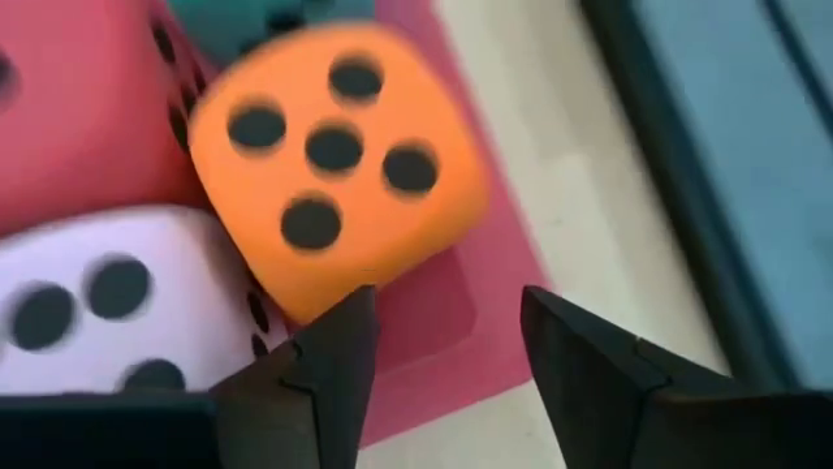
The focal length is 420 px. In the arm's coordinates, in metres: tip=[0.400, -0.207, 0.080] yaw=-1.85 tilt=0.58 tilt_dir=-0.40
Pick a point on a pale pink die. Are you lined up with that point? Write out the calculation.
Pale pink die: pixel (106, 300)
Going straight down, the gripper lands at: (422, 313)
Gap right in the image ≈ -0.091 m
Gap up in the image ≈ 0.000 m
Image right, in the arm's axes = (cos(yaw), sin(yaw)) = (cos(-1.85), sin(-1.85)) = (-0.276, -0.961)
Image up, in the arm's axes = (-sin(yaw), cos(yaw)) = (0.961, -0.276)
Move = gap right · image right + gap up · image up = -0.091 · (-0.276, -0.961) + 0.000 · (0.961, -0.276) = (0.025, 0.087) m
New position = tip + move = (0.400, -0.207) + (0.025, 0.087) = (0.425, -0.120) m
Length of the move = √(0.025² + 0.087²) = 0.091 m
Lined up (within 0.02 m)? 0.091 ≥ 0.02, so no
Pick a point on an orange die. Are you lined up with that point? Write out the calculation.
Orange die: pixel (331, 155)
Going straight down, the gripper lands at: (422, 313)
Gap right in the image ≈ -0.035 m
Gap up in the image ≈ 0.042 m
Image right, in the arm's axes = (cos(yaw), sin(yaw)) = (cos(-1.85), sin(-1.85)) = (-0.276, -0.961)
Image up, in the arm's axes = (-sin(yaw), cos(yaw)) = (0.961, -0.276)
Move = gap right · image right + gap up · image up = -0.035 · (-0.276, -0.961) + 0.042 · (0.961, -0.276) = (0.050, 0.022) m
New position = tip + move = (0.400, -0.207) + (0.050, 0.022) = (0.450, -0.185) m
Length of the move = √(0.050² + 0.022²) = 0.055 m
Lined up (within 0.02 m)? 0.055 ≥ 0.02, so no
